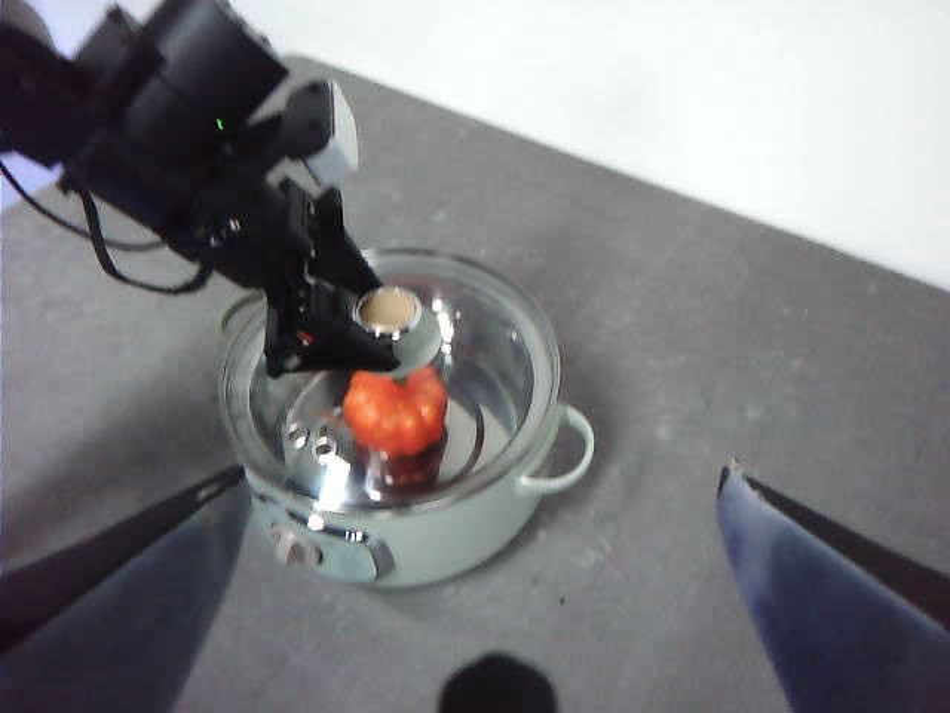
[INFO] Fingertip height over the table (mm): 396
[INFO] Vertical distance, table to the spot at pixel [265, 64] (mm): 357
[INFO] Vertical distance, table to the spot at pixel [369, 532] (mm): 117
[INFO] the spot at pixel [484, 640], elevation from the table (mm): 0
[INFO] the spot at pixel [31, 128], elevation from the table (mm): 344
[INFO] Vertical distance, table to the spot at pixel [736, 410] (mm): 0
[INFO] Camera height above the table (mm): 516
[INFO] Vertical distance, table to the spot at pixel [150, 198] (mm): 303
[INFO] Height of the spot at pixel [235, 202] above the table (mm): 292
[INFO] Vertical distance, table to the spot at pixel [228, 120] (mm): 333
